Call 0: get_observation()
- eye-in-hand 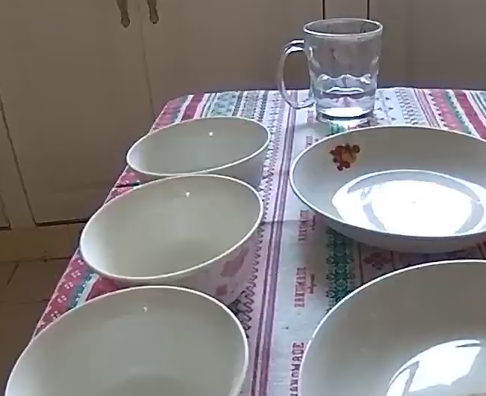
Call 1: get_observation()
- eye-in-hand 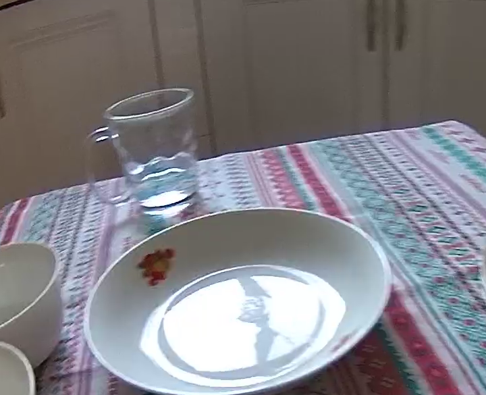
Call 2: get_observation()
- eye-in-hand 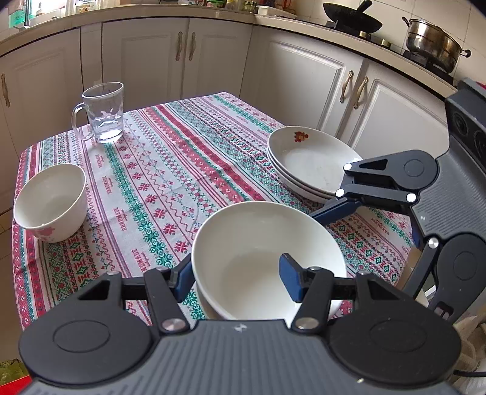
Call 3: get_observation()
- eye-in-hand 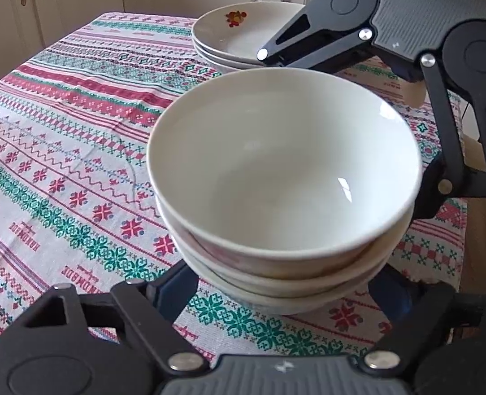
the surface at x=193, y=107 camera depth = 15.2 centimetres.
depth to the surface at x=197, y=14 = 97.1 centimetres.
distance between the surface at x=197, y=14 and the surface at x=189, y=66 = 76.4 centimetres.
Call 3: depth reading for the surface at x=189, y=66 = 35.7 centimetres.
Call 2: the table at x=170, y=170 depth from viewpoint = 33.2 centimetres.
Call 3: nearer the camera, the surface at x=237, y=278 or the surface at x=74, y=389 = The surface at x=74, y=389.
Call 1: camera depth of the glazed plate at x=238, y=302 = 32.5 centimetres.
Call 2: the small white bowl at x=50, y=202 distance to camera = 22.6 centimetres.
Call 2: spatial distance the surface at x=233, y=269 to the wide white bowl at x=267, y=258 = 3.2 centimetres.
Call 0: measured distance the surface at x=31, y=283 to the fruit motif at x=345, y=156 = 112.4 centimetres.
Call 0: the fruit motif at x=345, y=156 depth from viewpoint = 46.0 centimetres.
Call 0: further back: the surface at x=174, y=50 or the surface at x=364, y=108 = The surface at x=174, y=50.
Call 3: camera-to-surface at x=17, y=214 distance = 22.1 centimetres.
